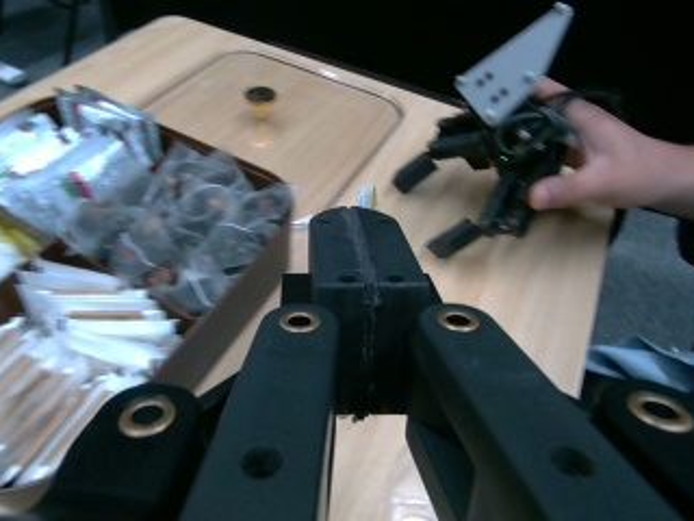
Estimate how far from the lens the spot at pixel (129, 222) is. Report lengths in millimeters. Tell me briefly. Somewhere near 301 mm.
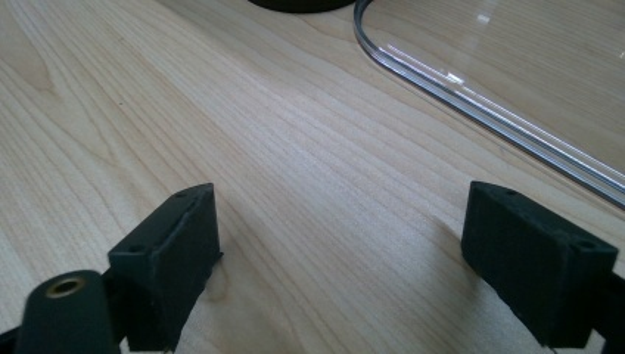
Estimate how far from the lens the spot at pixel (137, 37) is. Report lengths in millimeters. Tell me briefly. Somewhere near 152 mm.
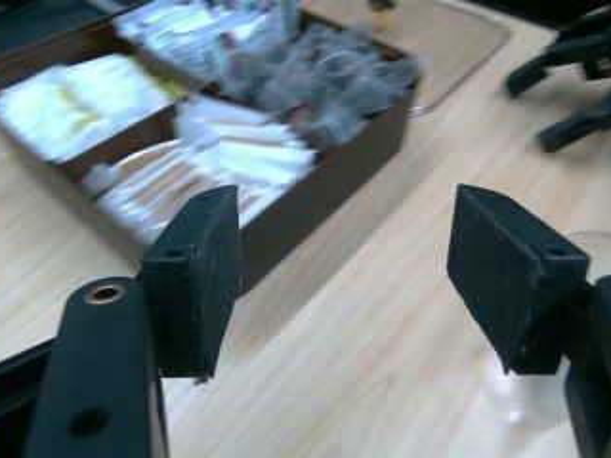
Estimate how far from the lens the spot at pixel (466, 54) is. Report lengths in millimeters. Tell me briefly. Somewhere near 452 mm.
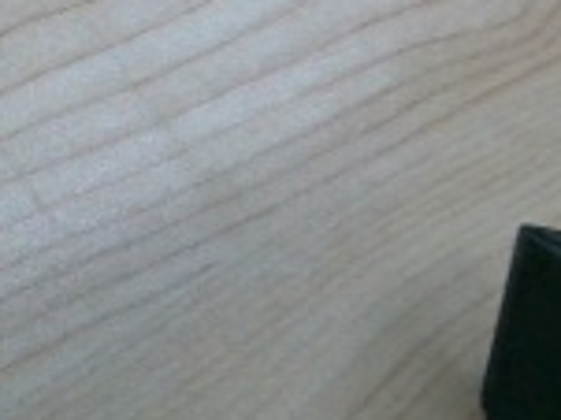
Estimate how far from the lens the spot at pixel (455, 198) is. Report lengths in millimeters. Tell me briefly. Somewhere near 123 mm.
